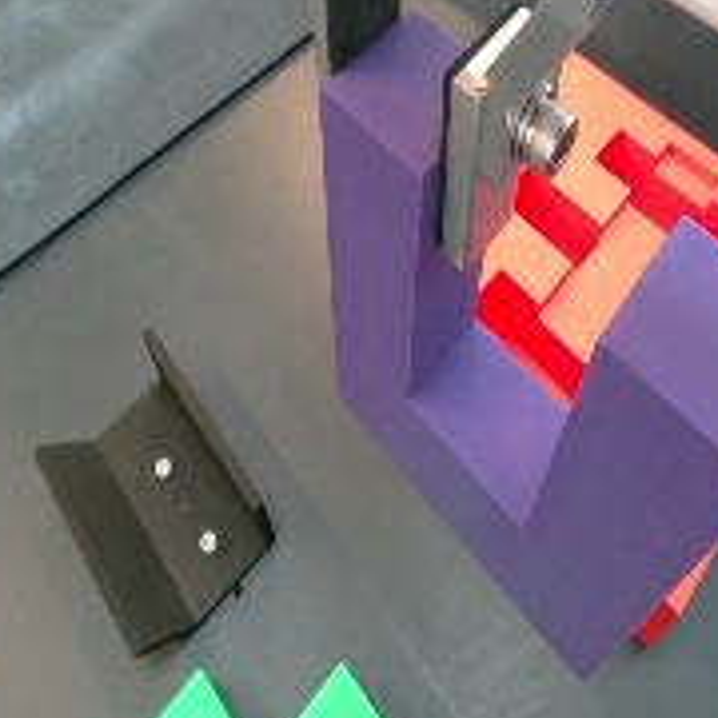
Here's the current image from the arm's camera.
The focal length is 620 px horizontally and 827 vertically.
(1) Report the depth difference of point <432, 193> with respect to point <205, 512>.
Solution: -26.8 centimeters.
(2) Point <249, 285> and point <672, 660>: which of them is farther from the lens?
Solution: Point <249, 285>.
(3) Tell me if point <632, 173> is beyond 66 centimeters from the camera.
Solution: No.
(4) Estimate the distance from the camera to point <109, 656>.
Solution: 36.9 centimeters.
